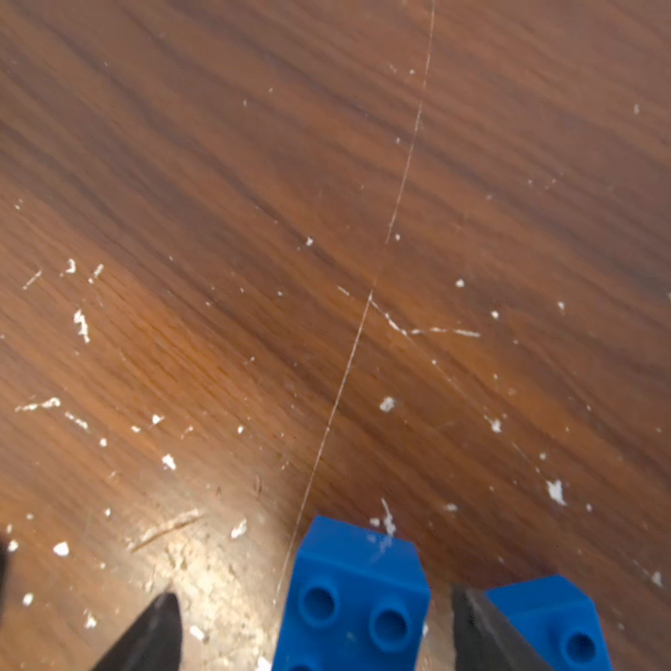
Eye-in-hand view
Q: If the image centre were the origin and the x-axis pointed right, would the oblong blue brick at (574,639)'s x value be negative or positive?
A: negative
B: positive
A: B
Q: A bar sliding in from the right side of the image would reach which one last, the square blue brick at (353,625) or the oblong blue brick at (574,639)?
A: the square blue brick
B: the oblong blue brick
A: A
